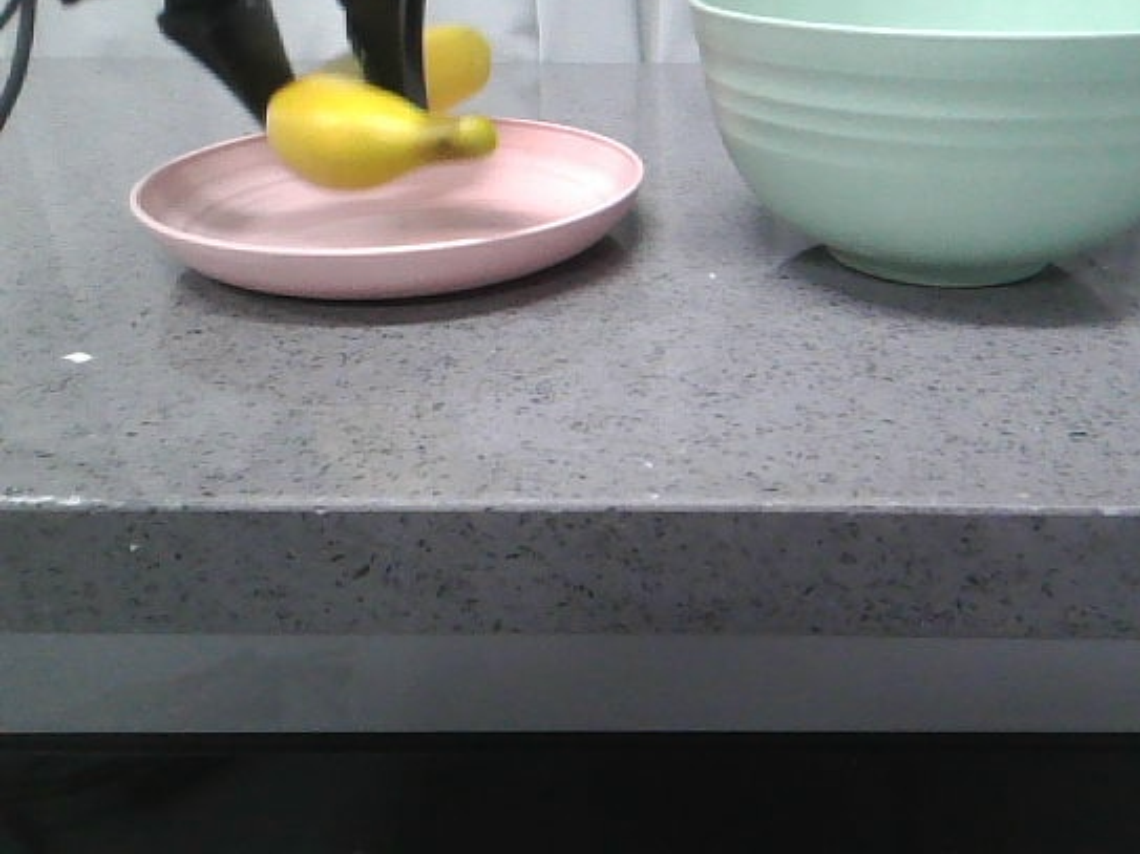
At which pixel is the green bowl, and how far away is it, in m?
(914, 129), 0.307 m
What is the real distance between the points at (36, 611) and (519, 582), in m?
0.12
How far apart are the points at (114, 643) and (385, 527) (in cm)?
10.1
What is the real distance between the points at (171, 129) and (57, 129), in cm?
9.1
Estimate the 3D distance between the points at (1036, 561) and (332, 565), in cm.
17.4
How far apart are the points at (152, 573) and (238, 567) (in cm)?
2.2
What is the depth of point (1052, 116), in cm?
30.1
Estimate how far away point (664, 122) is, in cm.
85.6
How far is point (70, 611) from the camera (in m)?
0.26
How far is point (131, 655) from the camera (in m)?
0.29
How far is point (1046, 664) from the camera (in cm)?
29.3
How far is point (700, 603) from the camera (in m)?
0.26
